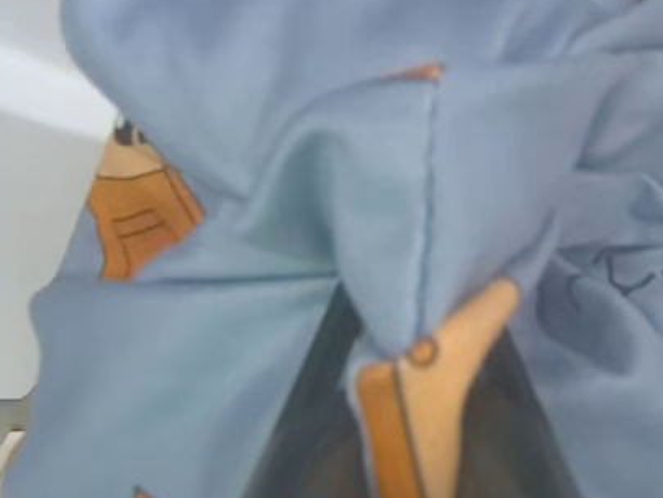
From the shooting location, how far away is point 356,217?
81mm

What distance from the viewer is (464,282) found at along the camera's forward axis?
0.08 m

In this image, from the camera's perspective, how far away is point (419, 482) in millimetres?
76

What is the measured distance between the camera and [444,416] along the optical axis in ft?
0.25

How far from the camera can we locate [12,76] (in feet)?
0.89

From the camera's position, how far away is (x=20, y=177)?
0.30 metres

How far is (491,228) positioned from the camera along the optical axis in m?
0.08
